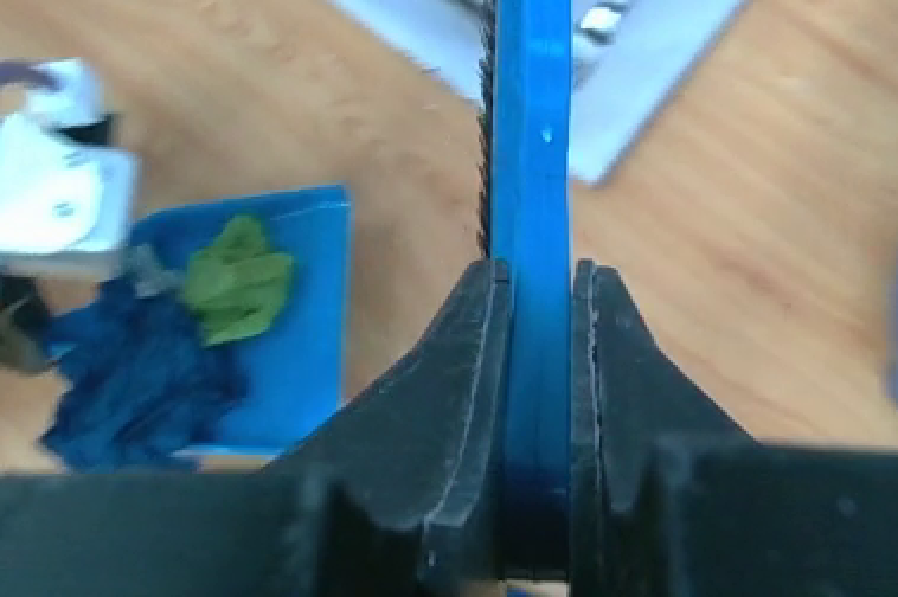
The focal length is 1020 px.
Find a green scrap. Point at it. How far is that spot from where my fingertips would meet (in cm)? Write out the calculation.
Where the fingertips would meet: at (493, 288), depth: about 14.9 cm
Green scrap: at (240, 271), depth: about 46.9 cm
Ahead = object depth - fingertip depth = 46.9 - 14.9 = 32.0 cm
Right of the fingertips: about -13.0 cm
Down from the fingertips: about 3.1 cm
Total distance = sqrt(ahead^2 + right^2 + down^2) = sqrt(32.0^2 + (-13.0)^2 + 3.1^2) = 34.7 cm
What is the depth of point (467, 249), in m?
0.54
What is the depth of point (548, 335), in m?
0.12
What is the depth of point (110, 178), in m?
0.35
